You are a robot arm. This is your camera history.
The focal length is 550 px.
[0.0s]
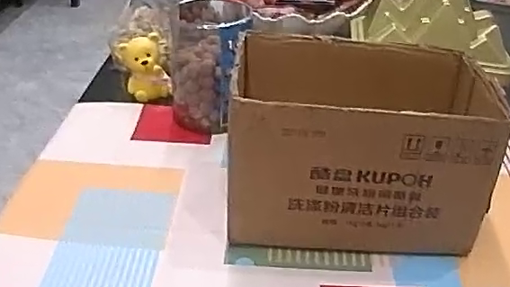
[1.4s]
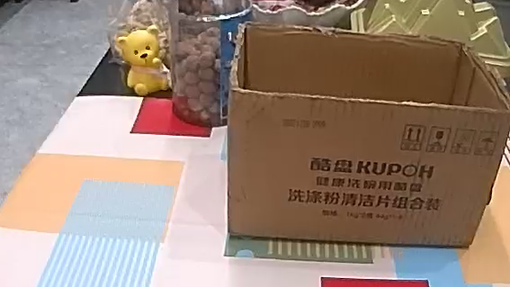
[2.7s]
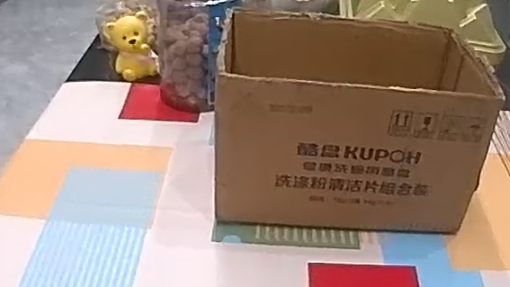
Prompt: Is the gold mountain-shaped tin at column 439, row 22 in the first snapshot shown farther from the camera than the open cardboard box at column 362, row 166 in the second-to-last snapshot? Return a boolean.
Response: True

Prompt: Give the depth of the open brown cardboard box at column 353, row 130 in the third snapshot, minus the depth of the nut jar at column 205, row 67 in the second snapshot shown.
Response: -17.8 cm

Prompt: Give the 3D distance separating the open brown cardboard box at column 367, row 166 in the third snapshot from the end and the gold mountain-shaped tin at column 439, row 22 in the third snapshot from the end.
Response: 27.2 cm

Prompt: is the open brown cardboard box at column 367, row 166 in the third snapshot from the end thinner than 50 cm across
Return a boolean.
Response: True

